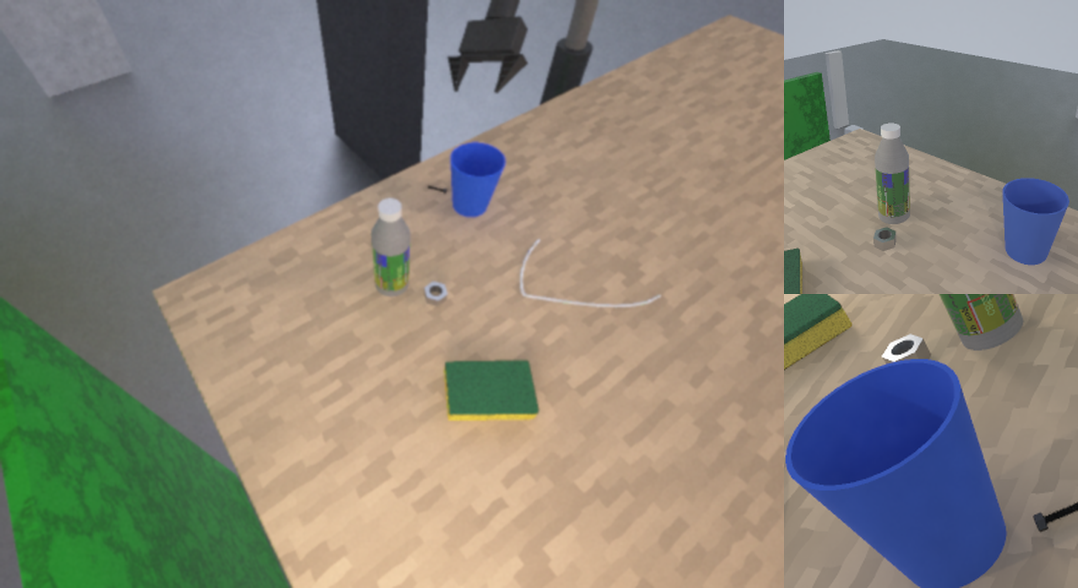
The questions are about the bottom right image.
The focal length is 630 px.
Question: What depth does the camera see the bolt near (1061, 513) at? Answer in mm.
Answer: approximately 344 millimetres

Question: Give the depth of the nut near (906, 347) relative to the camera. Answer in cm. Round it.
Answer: approximately 55 centimetres

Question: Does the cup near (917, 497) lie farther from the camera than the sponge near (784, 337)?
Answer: no

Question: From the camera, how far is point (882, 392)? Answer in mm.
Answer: approximately 353 millimetres

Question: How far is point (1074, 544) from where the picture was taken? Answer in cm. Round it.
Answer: approximately 33 centimetres

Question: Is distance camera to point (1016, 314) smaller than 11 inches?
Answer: no

